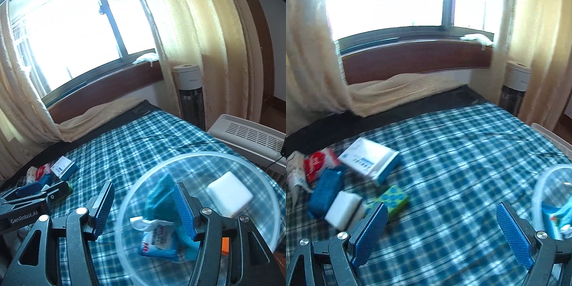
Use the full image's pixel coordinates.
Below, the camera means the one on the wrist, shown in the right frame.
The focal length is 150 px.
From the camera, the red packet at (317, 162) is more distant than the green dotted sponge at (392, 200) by 4.0 cm.
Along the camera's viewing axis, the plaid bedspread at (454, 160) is 25.5 cm out.
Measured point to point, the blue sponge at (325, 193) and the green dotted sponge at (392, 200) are 11.0 cm apart.
